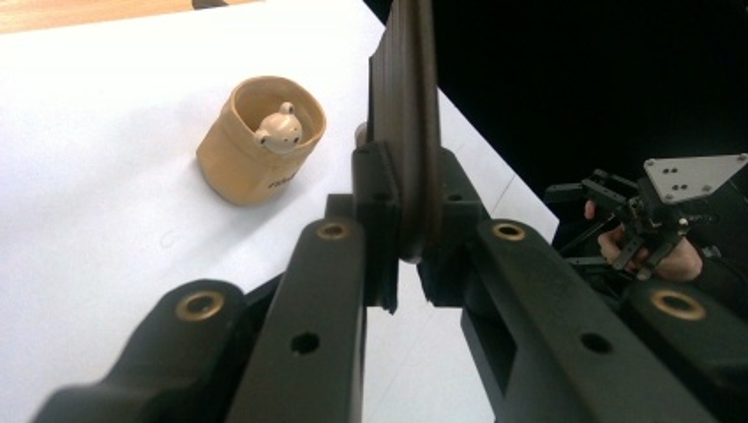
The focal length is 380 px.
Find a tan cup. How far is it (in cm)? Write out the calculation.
Position in the image: (247, 171)
Endpoints: (223, 195), (296, 85)
Apparent size = sqrt((296 - 223)^2 + (195 - 85)^2) = 132 px
True size: about 10.5 cm
Depth = focal length * true size / apparent size = 380 * 10.5 / 132 = 30.2 cm
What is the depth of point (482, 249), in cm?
7.9
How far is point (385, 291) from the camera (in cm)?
9.2
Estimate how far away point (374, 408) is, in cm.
30.0
